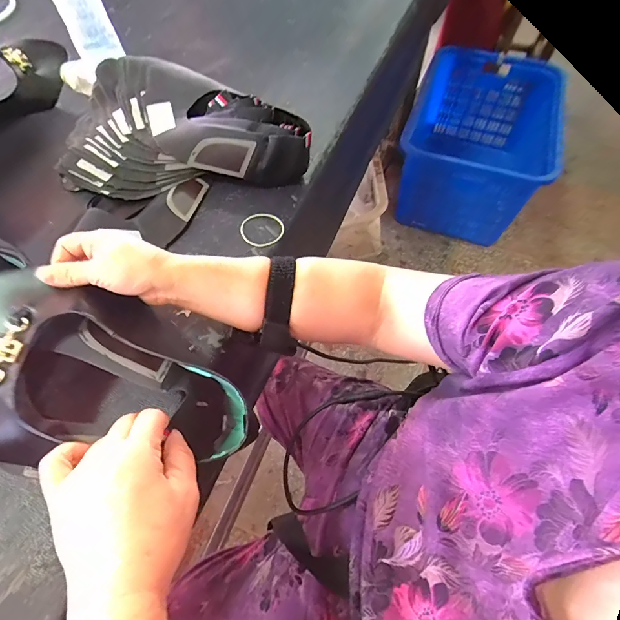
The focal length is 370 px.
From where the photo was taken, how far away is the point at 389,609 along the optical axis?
8.19 inches

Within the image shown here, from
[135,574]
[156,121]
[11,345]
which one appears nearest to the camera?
[135,574]

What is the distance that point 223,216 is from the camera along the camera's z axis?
44.8 centimetres

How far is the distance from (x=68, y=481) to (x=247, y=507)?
31.96 inches

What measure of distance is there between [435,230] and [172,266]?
4.023 ft

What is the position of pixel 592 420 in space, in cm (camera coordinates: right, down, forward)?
(13.8, 5.4, 17.9)

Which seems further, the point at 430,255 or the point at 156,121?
the point at 430,255

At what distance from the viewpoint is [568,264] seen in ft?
4.246

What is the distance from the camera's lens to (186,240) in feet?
1.407

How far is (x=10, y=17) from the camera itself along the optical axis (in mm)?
708

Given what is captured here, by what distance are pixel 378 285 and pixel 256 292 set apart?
0.323 feet

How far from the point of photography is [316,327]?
1.013 ft

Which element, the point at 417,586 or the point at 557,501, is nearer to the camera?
the point at 557,501

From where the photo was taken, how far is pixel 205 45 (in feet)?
2.230

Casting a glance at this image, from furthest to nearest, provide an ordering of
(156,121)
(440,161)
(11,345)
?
1. (440,161)
2. (156,121)
3. (11,345)

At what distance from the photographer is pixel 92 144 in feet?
1.509

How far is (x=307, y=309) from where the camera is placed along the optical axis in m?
0.300

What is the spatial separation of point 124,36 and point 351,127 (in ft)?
1.546

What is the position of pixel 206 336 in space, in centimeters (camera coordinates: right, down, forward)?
(-10.3, 2.6, 36.5)

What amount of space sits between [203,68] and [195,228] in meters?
0.376

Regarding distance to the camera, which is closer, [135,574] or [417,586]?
[135,574]

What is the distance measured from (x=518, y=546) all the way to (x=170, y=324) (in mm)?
324

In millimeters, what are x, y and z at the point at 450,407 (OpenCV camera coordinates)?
(94, 66, 246)
